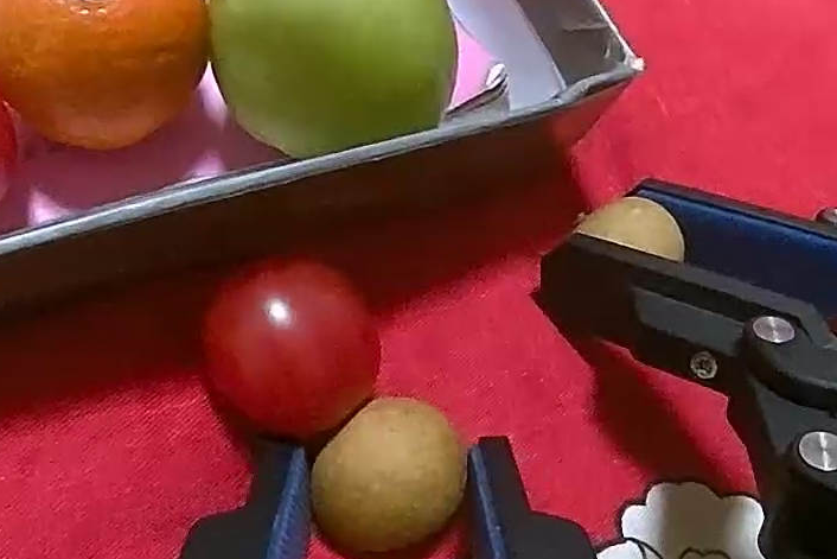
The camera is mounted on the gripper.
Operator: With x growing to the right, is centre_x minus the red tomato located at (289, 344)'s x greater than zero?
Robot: Yes.
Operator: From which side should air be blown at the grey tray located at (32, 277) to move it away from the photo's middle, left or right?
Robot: Right.
